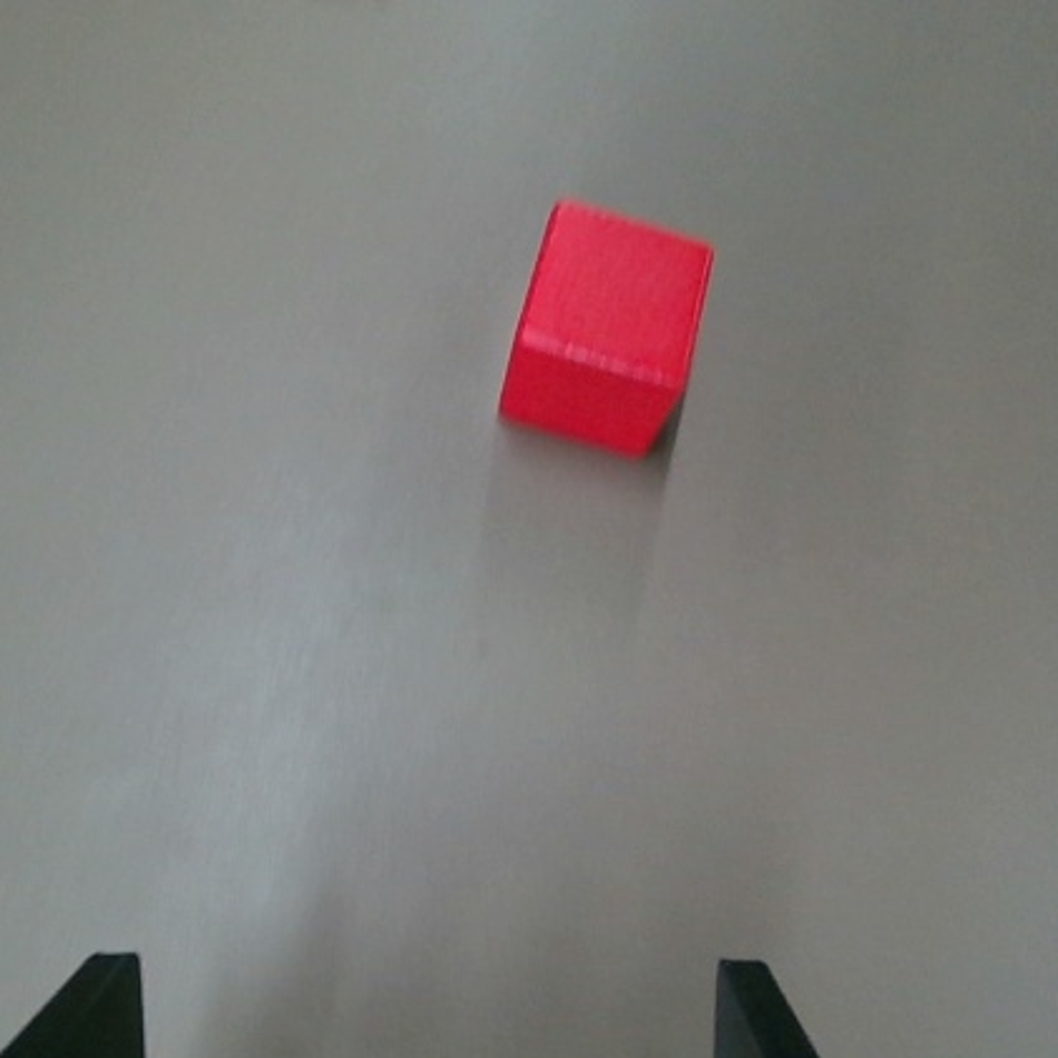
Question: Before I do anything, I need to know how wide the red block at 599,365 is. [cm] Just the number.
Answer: 4.8

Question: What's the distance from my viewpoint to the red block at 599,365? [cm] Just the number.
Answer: 27.0

